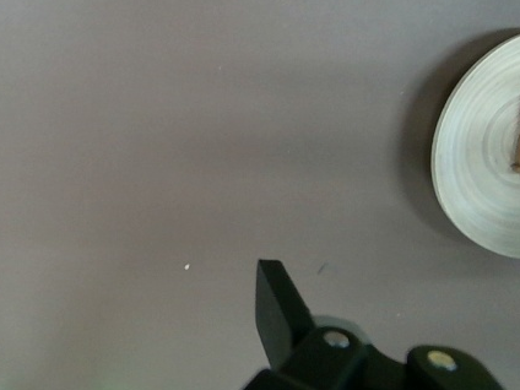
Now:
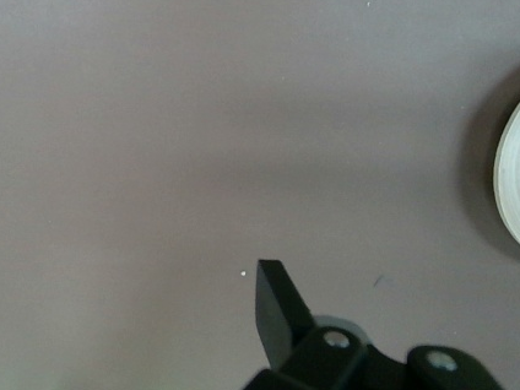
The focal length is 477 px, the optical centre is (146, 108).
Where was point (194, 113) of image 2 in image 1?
[129, 106]
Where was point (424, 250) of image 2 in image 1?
[366, 236]
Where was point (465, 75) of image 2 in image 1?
[403, 60]
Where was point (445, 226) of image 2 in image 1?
[386, 211]
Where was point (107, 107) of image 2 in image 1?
[39, 102]
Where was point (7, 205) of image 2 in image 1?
out of view
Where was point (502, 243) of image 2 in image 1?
[441, 225]
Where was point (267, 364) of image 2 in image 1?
on the gripper
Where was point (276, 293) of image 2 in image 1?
on the gripper
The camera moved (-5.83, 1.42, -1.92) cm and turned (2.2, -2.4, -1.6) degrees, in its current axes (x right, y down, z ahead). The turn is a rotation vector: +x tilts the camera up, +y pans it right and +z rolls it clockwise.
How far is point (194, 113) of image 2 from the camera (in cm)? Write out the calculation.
In image 1: (129, 106)
Lens distortion: small
Corrected for the turn = (129, 106) rotated by (-2.2, 2.4, 1.6) degrees = (149, 124)
Parallax in x = 149 − 194 = -45 px
Pixels from centre = 149 − 146 = 3 px
Depth = (focal length × move right − pixels from centre × move ahead) ÷ parallax = (477 × (-5.83) − 3 × (-1.92)) ÷ (-45) = (-2780.91 − (-5.76)) ÷ (-45) = -2775.15 ÷ (-45) = 61.7 cm
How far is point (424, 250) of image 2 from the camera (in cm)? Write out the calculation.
In image 1: (366, 236)
Lens distortion: small
Corrected for the turn = (366, 236) rotated by (-2.2, 2.4, 1.6) degrees = (389, 265)
Parallax in x = 389 − 424 = -35 px
Pixels from centre = 389 − 146 = 243 px
Depth = (focal length × move right − pixels from centre × move ahead) ÷ parallax = (477 × (-5.83) − 243 × (-1.92)) ÷ (-35) = (-2780.91 − (-466.56)) ÷ (-35) = -2314.35 ÷ (-35) = 66.1 cm
